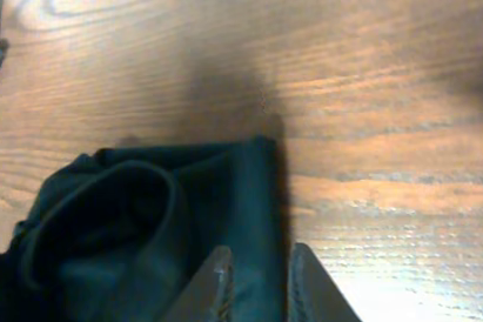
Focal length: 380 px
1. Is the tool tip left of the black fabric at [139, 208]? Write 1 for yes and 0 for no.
0
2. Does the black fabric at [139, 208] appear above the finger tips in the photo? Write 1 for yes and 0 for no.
1.
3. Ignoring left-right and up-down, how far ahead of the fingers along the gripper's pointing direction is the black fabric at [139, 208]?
16.1 centimeters.
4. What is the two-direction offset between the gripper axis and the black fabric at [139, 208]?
Left: 9.2 centimeters, down: 9.6 centimeters.
